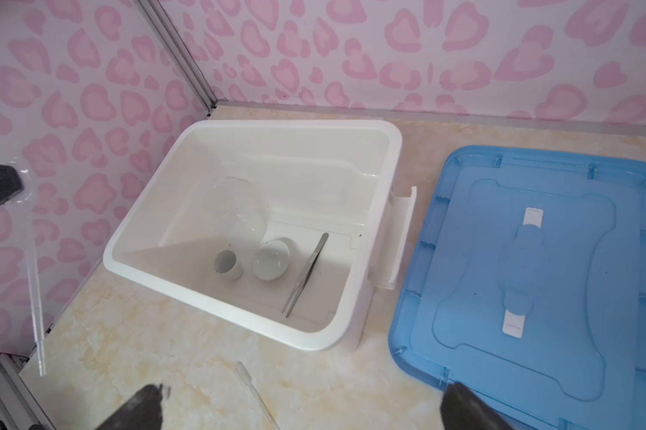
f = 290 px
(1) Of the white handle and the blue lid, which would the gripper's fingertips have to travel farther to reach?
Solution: blue lid
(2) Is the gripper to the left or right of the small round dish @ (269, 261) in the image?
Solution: right
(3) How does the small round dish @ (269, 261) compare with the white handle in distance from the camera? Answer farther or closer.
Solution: farther
